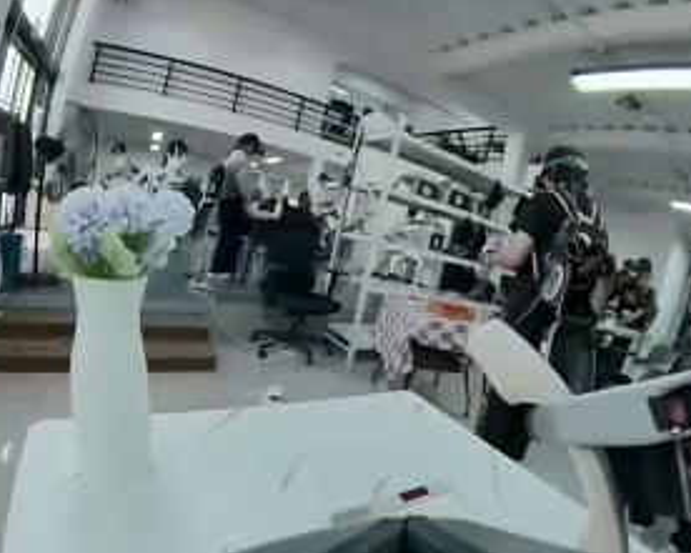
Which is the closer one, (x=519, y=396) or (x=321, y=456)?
(x=519, y=396)

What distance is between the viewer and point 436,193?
337.1 cm

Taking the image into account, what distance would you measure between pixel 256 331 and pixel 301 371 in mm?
712

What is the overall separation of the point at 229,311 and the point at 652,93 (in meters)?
4.145

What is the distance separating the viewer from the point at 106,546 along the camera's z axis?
0.285 m

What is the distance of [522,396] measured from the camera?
213mm

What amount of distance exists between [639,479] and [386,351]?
7.451ft

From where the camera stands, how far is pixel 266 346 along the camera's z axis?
9.711 feet

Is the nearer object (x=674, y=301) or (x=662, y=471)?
(x=662, y=471)

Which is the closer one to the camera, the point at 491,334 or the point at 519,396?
the point at 519,396

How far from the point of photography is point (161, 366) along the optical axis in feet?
7.564

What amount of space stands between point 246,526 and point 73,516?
0.619 feet

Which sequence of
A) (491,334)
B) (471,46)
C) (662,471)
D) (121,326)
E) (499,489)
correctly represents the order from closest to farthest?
1. (662,471)
2. (491,334)
3. (121,326)
4. (499,489)
5. (471,46)

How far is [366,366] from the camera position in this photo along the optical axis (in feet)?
10.079

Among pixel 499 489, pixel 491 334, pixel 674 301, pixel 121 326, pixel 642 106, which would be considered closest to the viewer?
pixel 491 334

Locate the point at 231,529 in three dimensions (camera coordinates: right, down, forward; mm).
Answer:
(-132, 265, 347)

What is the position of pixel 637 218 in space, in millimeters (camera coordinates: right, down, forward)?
(4160, -1001, 4561)

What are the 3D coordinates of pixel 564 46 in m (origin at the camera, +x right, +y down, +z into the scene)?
(1.534, -1.782, 2.372)

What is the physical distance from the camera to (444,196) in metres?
3.353

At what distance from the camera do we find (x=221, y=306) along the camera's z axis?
3125 millimetres

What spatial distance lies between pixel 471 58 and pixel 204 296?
10.329 feet

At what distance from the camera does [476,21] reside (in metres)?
2.722

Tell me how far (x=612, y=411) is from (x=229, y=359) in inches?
109.41
